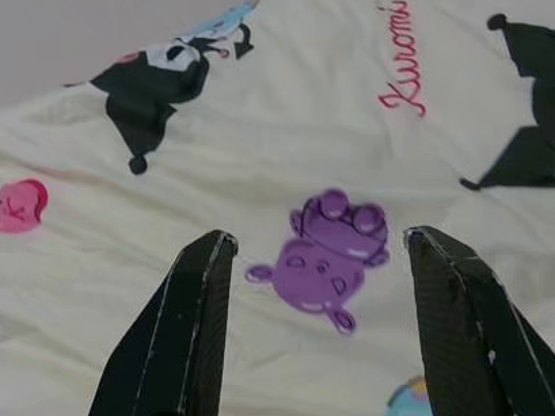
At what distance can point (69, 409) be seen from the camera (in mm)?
417

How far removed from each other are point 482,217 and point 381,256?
0.079 meters

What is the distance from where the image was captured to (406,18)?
1.832 feet

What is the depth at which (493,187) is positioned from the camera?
0.443m

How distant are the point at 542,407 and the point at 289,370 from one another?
34.1 centimetres

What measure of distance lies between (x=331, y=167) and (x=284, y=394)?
18.8 cm

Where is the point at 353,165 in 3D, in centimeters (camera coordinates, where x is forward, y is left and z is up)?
(47.0, -6.4, 3.5)

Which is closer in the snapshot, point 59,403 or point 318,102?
point 59,403

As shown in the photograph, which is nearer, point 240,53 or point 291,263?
point 291,263

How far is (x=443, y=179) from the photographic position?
0.452m

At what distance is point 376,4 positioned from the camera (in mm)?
571

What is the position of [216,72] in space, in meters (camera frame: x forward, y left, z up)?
(0.556, 0.061, 0.135)

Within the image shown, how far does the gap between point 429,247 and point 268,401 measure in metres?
0.312

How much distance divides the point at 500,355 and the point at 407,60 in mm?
496

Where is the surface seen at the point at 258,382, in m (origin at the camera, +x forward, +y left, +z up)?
(0.396, 0.013, -0.123)

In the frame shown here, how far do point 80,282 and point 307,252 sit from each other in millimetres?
193

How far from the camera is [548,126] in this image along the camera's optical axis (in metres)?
0.461

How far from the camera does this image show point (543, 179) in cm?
43.8

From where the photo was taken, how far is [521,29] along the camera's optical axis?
1.693 ft

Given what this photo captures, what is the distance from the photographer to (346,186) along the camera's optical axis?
0.451 m

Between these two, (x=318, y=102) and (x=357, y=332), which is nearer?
(x=357, y=332)
